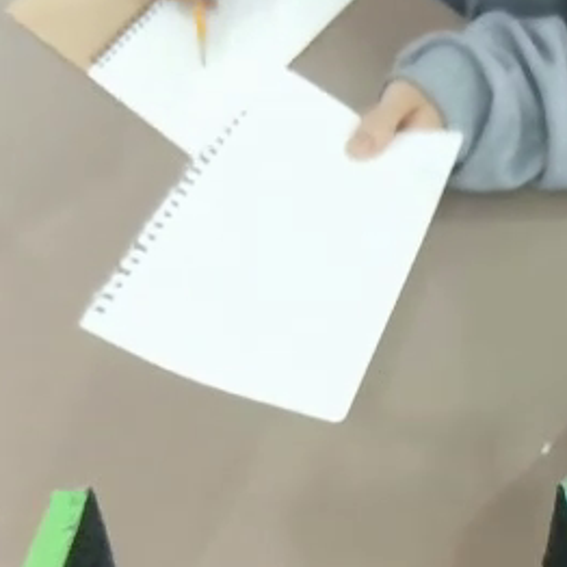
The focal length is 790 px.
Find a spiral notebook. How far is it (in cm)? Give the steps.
Pixel: (258, 284)
Opposite edges: (171, 191), (400, 289)
Apparent size = √((400 − 171)² + (289 − 191)²) = 249 px
Actual size ≈ 13.4 cm
Distance = focal length × actual size ÷ apparent size = 790 × 13.4 ÷ 249 = 42.5 cm
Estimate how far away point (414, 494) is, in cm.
53.9
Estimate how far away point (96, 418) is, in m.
0.560
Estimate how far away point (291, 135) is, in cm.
45.1
